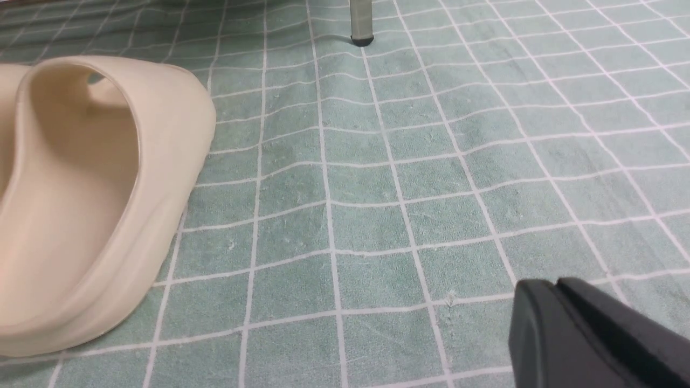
Work out how far the rack leg @ column 360, row 21 is from the camera's viewpoint. Answer in mm.
about 464 mm
What is the true 3D distance from the surface at column 356, row 276 to the cream slipper @ column 91, row 189? Answer in mm.
about 187 mm
What distance separates the surface at column 329, row 85 from the camera? Answer in mm.
about 421 mm
Would you say the cream slipper @ column 91, row 189 sits under 700 mm away from the camera? (Y/N)
Y
How far does the camera sit from the surface at column 581, row 23? Answer in mm.
about 463 mm
